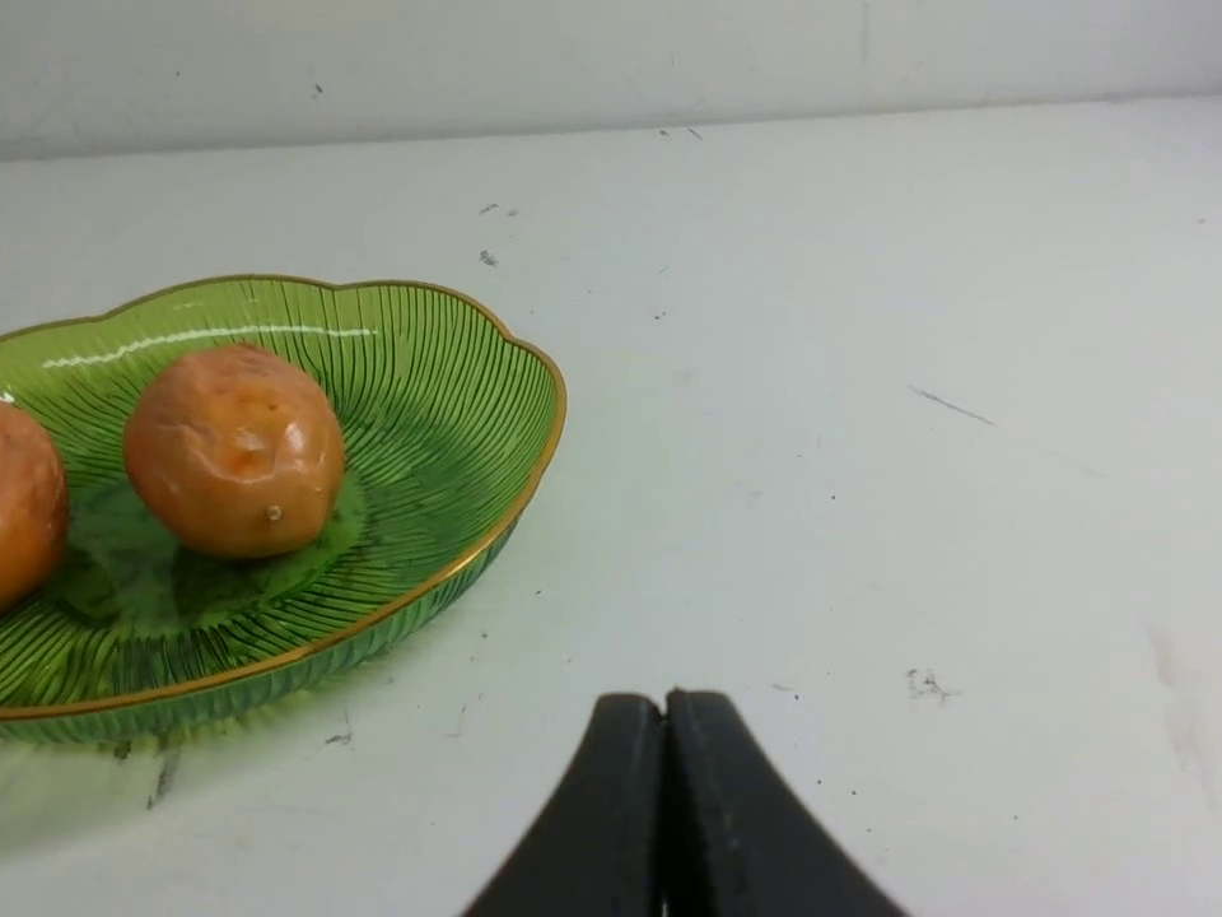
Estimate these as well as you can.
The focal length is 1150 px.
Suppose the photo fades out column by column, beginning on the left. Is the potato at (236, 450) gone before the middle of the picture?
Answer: yes
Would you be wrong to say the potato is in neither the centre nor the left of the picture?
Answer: yes
